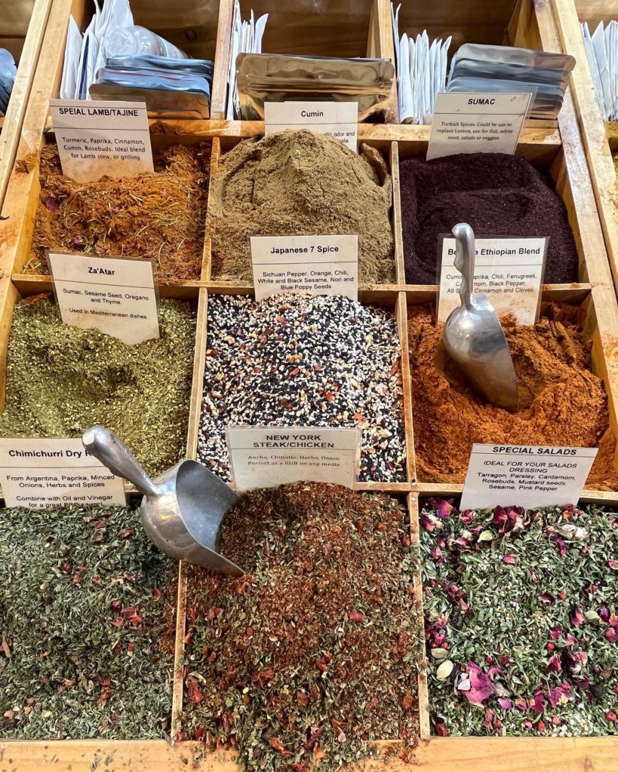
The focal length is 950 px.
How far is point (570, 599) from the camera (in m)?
0.734
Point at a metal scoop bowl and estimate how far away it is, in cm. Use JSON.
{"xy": [479, 333], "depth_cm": 81.4}
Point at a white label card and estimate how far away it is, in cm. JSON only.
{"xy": [524, 476], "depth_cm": 75.3}
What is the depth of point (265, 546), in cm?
72.5
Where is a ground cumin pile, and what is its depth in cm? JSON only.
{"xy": [300, 200], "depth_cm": 90.5}
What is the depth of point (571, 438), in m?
0.807
